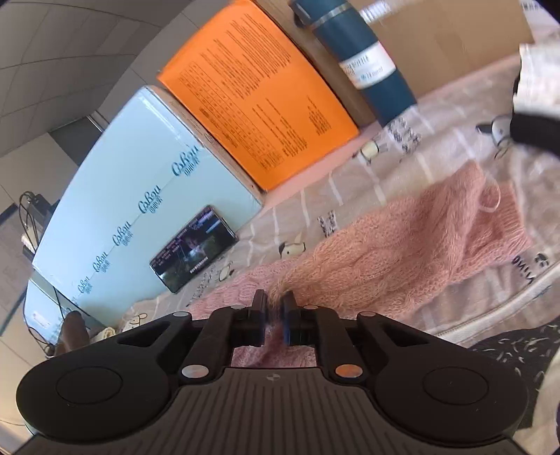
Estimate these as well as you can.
Starting a slow downward pan at the top of the picture, which would a viewer see before the other: the phone at column 207, row 236 or the blue bottle at column 333, row 21?
Answer: The blue bottle
If a push sent the blue bottle at column 333, row 21 sliding away from the phone at column 207, row 236, which direction would it head from the camera's viewpoint, right or left?
Answer: Right
Is the x-value of the blue bottle at column 333, row 21 larger than that of the phone at column 207, row 236 in the image?
Answer: Yes
First claim: the phone at column 207, row 236 is not nearer the camera than the blue bottle at column 333, row 21. Second claim: the blue bottle at column 333, row 21 is not nearer the camera than the phone at column 207, row 236. Which is accurate, the second claim or the first claim?
Answer: The first claim
